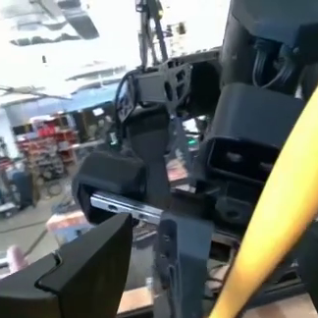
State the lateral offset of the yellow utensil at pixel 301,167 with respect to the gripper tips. 18 mm right
